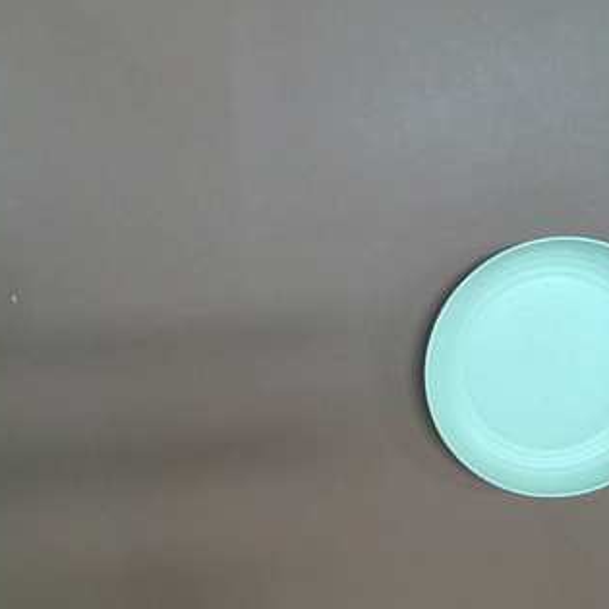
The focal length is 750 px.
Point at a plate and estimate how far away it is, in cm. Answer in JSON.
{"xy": [561, 345], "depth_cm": 64.2}
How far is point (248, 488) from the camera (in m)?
0.686
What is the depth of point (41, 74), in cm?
61.0
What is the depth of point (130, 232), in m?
0.637
